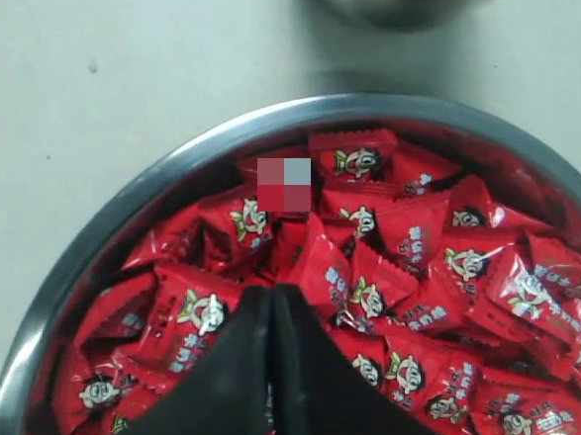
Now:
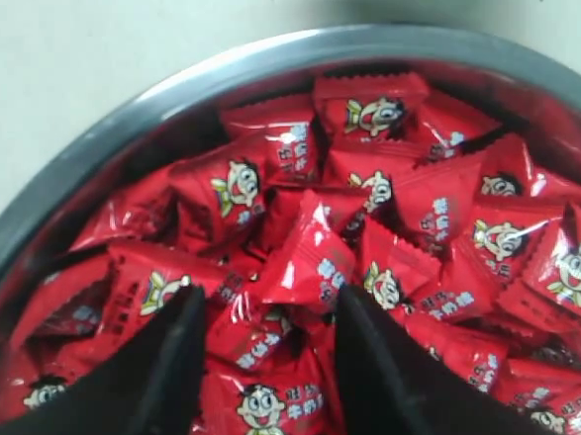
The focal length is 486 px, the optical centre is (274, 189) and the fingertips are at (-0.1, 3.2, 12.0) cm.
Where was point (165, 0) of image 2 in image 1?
[192, 75]
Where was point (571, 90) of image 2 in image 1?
[515, 141]
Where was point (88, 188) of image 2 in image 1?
[136, 220]
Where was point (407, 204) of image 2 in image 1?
[387, 231]
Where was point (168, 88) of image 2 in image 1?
[197, 143]
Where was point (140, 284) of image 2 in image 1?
[177, 297]
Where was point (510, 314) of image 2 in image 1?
[478, 326]
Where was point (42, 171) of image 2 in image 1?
[104, 206]
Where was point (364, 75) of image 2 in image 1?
[347, 131]
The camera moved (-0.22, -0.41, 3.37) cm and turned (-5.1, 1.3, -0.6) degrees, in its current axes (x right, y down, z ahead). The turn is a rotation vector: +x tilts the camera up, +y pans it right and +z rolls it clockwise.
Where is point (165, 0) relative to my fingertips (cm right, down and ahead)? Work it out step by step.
Match in image 1: (192, 75)
Lens distortion: small
With the camera's turn undone = (192, 75) rotated by (5.1, -1.3, 0.6) degrees = (180, 27)
Shift in y = 27 - 0 = 27 px
Pixels from centre = 27 - 189 = -162 px
Depth = (focal length · move down - pixels from centre · move ahead) / shift = (486 · (-0.41) - (-162) · 3.37) / 27 = (-199.26 - (-545.94)) / 27 = 346.68 / 27 = 12.8 cm
Right of the camera = (x - centre x) · depth / focal length = (165 - 274) · 12.8 / 486 = -2.9 cm
Down from the camera = (y - centre y) · depth / focal length = (0 - 189) · 12.8 / 486 = -5.0 cm
From the fingertips = (right, down, depth) - fingertips = (-2.9, -5.0, 12.8) - (-0.1, 3.2, 12.0) = (-2.8, -8.2, 0.8) cm
Between the fingers? no
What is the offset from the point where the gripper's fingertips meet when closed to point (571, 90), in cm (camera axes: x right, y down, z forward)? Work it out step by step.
Match in image 1: (515, 141)
Lens distortion: small
With the camera's turn undone = (515, 141) rotated by (5.1, -1.3, 0.6) degrees = (505, 100)
Shift in x = 505 - 571 = -66 px
Pixels from centre = 505 - 274 = 231 px
Depth = (focal length · move right - pixels from centre · move ahead) / shift = (486 · (-0.22) - 231 · 3.37) / (-66) = (-106.92 - 778.47) / (-66) = -885.39 / (-66) = 13.4 cm
Right of the camera = (x - centre x) · depth / focal length = (571 - 274) · 13.4 / 486 = 8.2 cm
Down from the camera = (y - centre y) · depth / focal length = (90 - 189) · 13.4 / 486 = -2.7 cm
From the fingertips = (right, down, depth) - fingertips = (8.2, -2.7, 13.4) - (-0.1, 3.2, 12.0) = (8.3, -5.9, 1.4) cm
Between the fingers? no
